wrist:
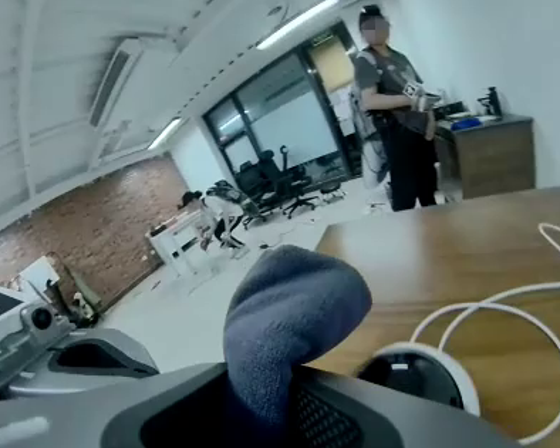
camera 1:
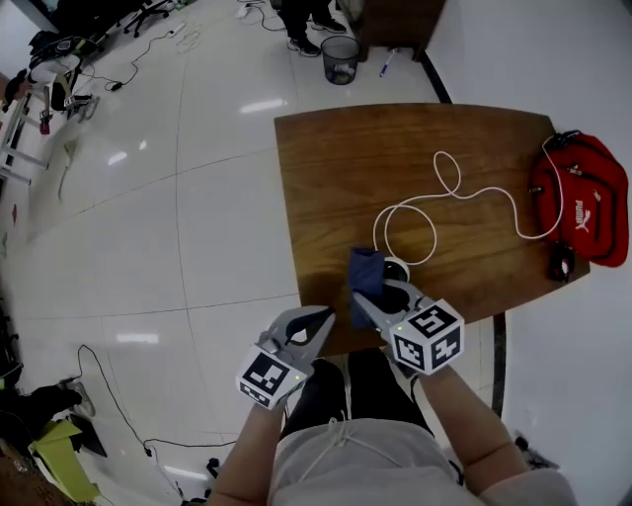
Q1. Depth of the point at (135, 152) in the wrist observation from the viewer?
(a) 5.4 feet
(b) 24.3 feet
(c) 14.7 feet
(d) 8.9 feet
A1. c

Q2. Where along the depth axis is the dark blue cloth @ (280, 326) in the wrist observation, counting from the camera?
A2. 0.3 feet

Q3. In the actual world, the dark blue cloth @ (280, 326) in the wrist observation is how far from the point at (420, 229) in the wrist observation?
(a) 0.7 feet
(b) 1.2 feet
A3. b

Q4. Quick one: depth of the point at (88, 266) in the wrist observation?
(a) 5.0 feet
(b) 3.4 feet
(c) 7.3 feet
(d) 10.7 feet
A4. d

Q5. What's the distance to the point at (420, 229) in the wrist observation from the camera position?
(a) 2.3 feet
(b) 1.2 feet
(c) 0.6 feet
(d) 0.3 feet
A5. b

